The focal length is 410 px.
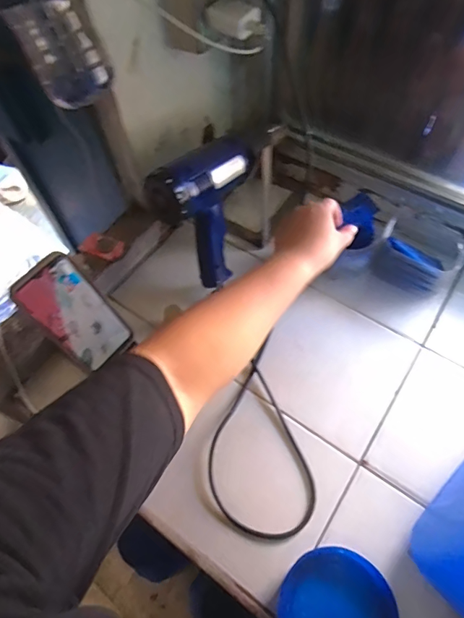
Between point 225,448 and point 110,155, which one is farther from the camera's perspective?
point 110,155

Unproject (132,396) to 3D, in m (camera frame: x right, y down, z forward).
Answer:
(-0.067, 0.059, 0.276)

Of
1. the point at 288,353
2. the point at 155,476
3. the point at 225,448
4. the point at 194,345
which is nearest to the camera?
the point at 155,476

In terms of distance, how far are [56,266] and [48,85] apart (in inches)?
7.44

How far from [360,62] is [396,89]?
73 mm

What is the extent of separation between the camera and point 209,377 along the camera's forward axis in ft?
1.180

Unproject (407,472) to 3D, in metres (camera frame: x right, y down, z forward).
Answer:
(0.215, 0.201, 0.502)

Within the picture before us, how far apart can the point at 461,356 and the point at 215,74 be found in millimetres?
560

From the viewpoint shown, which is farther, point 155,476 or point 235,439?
point 235,439

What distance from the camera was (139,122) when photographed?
55.9 centimetres

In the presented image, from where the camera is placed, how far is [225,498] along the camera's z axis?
1.653 ft

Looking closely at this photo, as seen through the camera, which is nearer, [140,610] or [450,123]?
[450,123]

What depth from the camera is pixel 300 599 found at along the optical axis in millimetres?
446

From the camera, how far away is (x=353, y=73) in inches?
26.34

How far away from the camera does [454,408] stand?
20.92 inches

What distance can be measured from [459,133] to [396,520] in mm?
571

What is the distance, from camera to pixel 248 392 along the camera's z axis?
558 mm

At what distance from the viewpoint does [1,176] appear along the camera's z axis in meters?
1.758

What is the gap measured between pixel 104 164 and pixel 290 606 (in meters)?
0.653

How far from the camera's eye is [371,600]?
0.437 meters

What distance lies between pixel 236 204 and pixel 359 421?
0.439 metres

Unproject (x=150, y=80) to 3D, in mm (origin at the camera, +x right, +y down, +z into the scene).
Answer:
(-109, -305, 541)

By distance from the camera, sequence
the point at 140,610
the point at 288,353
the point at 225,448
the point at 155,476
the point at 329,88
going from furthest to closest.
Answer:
the point at 140,610
the point at 329,88
the point at 288,353
the point at 225,448
the point at 155,476
